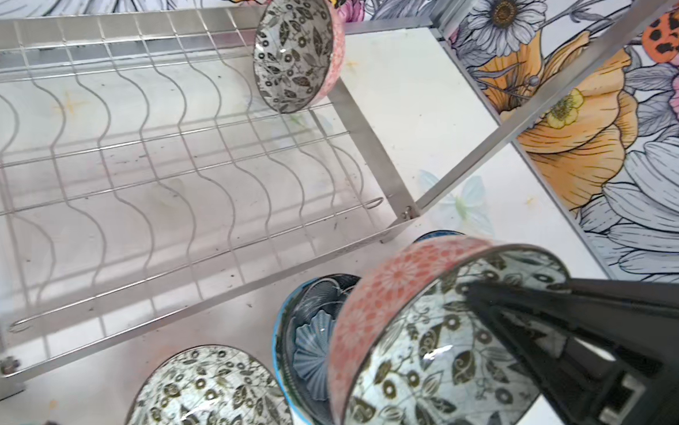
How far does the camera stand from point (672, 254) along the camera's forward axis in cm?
63.8

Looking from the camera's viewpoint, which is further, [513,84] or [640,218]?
[513,84]

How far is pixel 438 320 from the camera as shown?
0.716 ft

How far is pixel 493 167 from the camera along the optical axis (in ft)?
2.01

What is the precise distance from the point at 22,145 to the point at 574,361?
434 millimetres

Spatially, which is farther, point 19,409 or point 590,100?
point 590,100

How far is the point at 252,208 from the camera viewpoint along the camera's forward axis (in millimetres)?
400

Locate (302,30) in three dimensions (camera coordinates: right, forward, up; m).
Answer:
(-0.045, 0.443, 0.190)

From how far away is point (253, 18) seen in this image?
46.0 cm

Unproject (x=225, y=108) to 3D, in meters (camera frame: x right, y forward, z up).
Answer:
(-0.136, 0.442, 0.114)

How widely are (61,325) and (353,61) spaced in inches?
19.28

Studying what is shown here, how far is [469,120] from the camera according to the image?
2.114ft

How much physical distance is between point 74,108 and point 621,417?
0.45m

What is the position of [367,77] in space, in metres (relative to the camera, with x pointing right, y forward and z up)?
(0.033, 0.586, 0.181)

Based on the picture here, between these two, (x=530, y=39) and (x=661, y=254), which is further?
(x=530, y=39)

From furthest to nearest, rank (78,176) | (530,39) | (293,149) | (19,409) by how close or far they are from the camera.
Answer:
1. (530,39)
2. (293,149)
3. (78,176)
4. (19,409)

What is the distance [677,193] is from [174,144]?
650 mm

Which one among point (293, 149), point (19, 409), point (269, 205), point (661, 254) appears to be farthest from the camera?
point (661, 254)

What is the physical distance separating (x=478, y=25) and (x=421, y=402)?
0.69 metres

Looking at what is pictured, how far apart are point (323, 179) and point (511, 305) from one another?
0.953ft

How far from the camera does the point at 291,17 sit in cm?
43.3

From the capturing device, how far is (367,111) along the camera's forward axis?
55.1 cm

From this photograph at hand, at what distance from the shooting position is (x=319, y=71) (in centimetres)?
44.2
